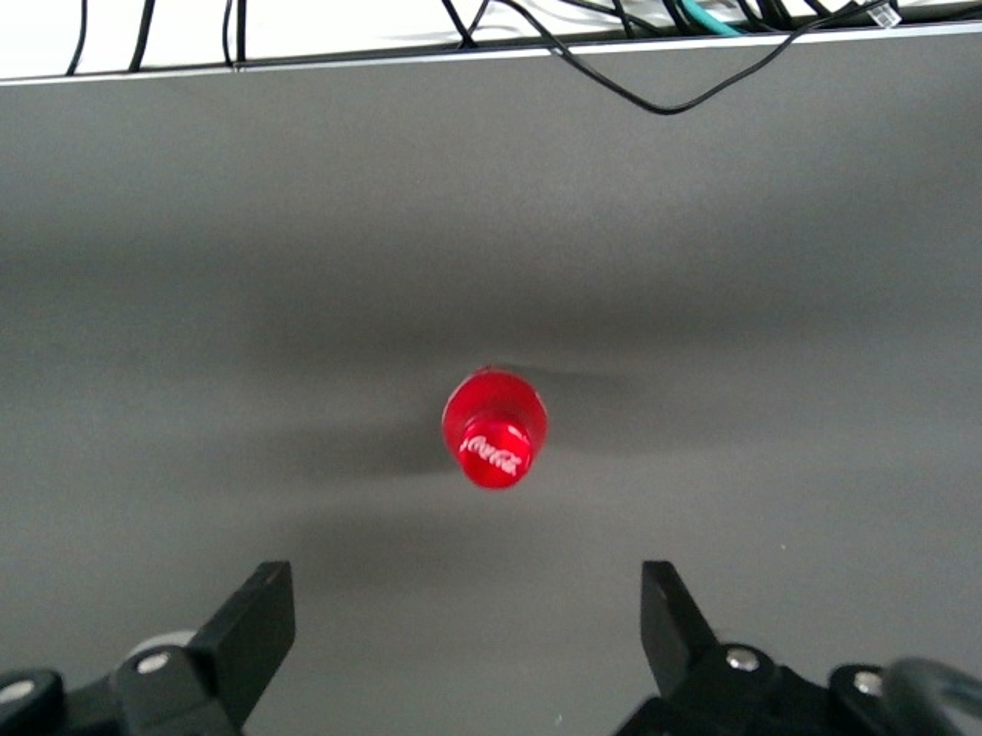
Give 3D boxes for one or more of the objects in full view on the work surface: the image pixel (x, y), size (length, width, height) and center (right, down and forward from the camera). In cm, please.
1. red coca-cola bottle: [494, 423]; [4.1, 3.9, 18.3]; [0.1, 2.0, 30.3] cm

